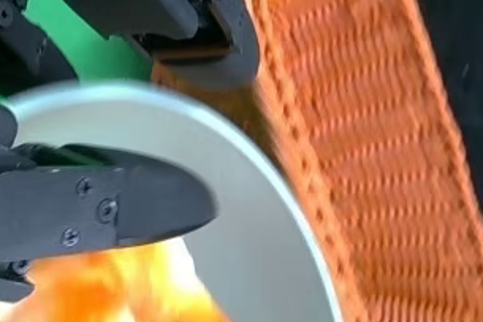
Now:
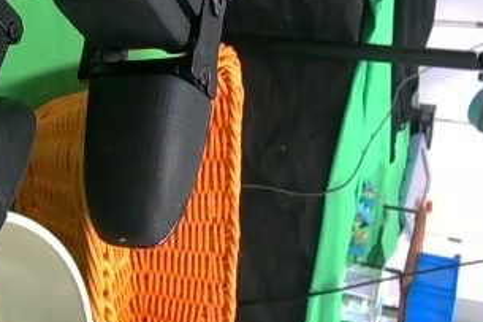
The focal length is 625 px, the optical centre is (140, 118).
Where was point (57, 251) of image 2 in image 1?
[239, 156]
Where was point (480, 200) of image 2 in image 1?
out of view
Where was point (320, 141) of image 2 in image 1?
out of view
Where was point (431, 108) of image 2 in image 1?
out of view
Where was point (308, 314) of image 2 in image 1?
out of view
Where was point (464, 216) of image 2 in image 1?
out of view
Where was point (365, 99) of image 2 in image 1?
out of view
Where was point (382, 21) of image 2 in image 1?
out of view
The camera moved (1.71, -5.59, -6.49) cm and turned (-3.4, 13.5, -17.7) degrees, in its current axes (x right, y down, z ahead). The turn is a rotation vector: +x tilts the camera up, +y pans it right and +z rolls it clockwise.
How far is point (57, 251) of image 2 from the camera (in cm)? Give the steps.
Same point in image 1: (239, 156)
Lens distortion: small
Without the rotation = (239, 156) rotated by (3.4, -13.5, 17.7) degrees = (83, 125)
Disparity in y = 125 - 251 = -126 px
Pixels from centre = 125 - 118 = 7 px
Depth = (focal length * move down - pixels from centre * move ahead) / disparity = (625 * (-5.59) - 7 * (-6.49)) / (-126) = (-3493.75 - (-45.43)) / (-126) = -3448.32 / (-126) = 27.4 cm
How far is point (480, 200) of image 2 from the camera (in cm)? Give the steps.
Same point in image 1: out of view, so can't triangulate
Estimated depth: about 197.2 cm
